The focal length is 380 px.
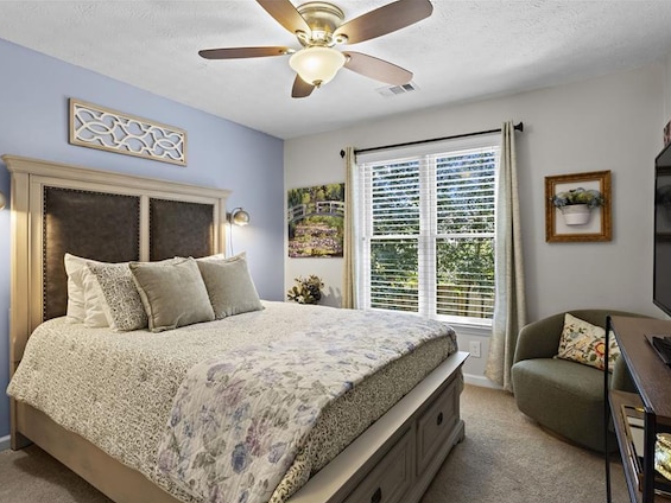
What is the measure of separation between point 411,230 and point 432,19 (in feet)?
6.72

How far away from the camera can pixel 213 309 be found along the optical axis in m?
2.65

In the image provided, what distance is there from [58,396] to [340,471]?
5.45 ft

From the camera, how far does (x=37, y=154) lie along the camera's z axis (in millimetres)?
2571

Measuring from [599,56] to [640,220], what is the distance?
1.24 metres

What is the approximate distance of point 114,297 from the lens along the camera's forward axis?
2.27 metres

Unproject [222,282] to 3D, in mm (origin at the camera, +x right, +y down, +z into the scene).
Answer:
(-832, 232, 2791)

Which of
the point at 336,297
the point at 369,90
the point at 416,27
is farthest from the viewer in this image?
the point at 336,297

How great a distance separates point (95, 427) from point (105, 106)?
7.79 ft

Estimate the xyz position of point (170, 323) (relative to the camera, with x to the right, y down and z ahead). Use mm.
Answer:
(-997, 434, 2281)

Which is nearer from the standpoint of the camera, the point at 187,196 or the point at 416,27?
the point at 416,27

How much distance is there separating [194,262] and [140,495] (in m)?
1.50

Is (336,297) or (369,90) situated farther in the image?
(336,297)

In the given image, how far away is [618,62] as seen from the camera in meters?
2.80

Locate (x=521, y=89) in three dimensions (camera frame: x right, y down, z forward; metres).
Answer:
(1.59, -1.38, 3.27)

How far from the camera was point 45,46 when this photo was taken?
250 centimetres

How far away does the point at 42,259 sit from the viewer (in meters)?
2.48

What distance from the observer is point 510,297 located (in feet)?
10.7

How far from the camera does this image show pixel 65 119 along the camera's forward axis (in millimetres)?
2717

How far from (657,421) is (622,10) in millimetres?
2356

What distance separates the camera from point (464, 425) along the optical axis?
2.66m

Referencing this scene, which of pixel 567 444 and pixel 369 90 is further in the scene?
pixel 369 90

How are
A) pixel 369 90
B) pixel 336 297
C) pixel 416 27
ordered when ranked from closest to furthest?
1. pixel 416 27
2. pixel 369 90
3. pixel 336 297
